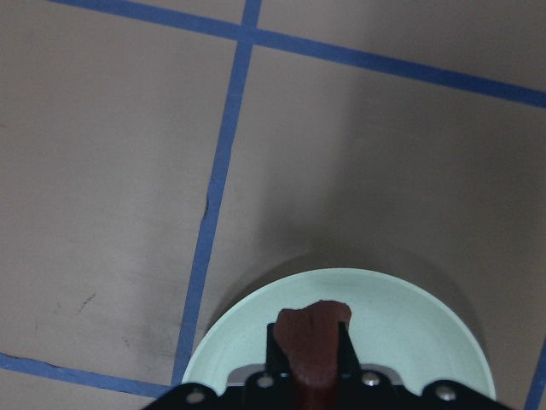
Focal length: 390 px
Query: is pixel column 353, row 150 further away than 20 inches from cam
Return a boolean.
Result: False
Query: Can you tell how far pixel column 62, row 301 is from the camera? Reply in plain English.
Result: Pixel column 62, row 301 lies at roughly 10.3 inches from the camera.
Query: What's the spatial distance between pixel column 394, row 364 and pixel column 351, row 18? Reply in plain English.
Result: Pixel column 394, row 364 and pixel column 351, row 18 are 8.8 inches apart.
